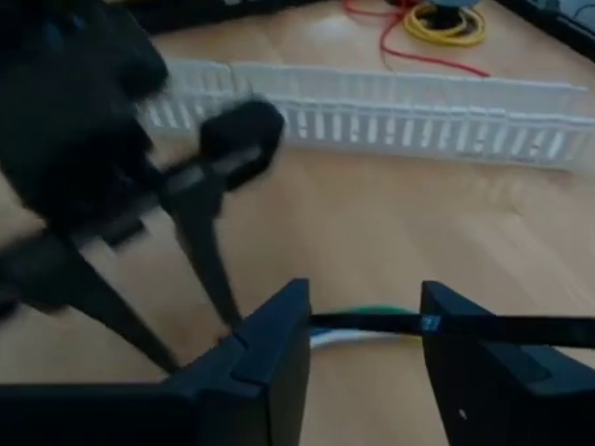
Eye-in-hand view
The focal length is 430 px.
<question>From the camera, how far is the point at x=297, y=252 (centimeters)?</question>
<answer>29.6 cm</answer>
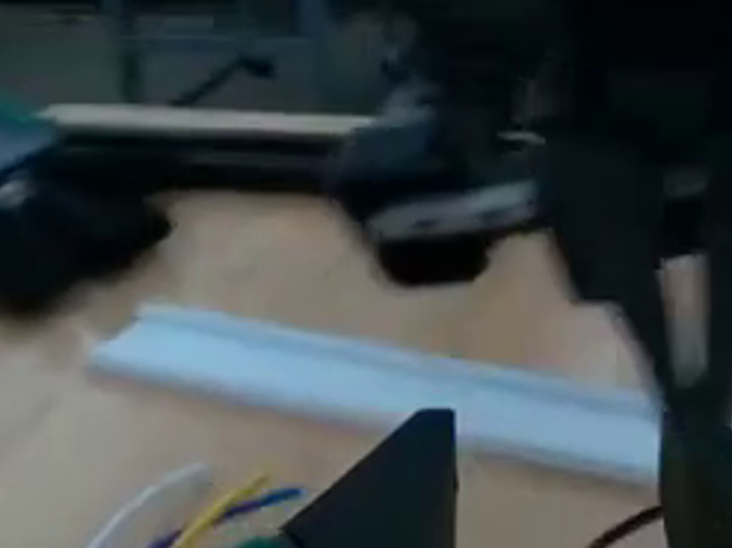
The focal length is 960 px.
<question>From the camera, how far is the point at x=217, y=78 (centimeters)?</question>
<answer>352.2 cm</answer>
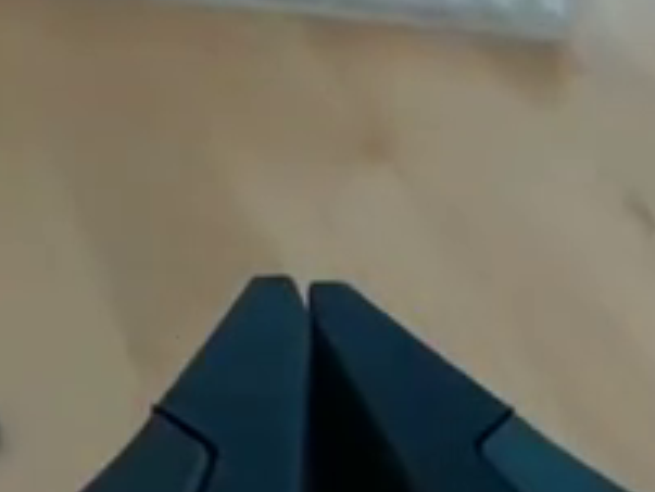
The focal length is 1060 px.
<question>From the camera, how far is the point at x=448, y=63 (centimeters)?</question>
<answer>31.1 cm</answer>
